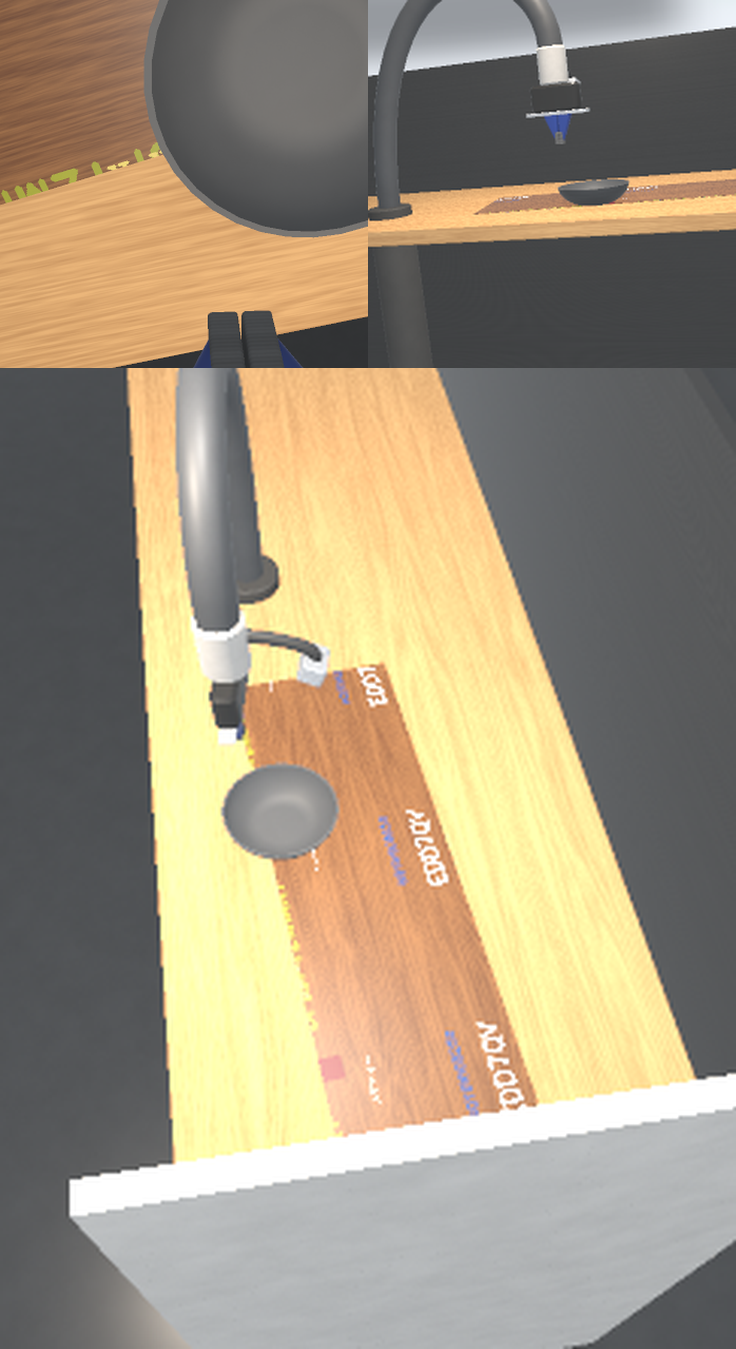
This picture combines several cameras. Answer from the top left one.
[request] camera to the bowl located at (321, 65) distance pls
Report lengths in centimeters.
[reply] 20.4 cm
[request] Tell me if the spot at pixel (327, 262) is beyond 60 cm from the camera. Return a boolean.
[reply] false
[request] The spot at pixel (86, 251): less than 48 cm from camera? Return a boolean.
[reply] true
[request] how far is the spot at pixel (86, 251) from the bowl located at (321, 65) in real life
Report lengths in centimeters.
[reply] 15.2 cm
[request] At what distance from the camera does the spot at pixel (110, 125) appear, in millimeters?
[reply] 222 mm
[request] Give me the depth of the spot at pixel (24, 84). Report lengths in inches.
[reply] 8.5 in
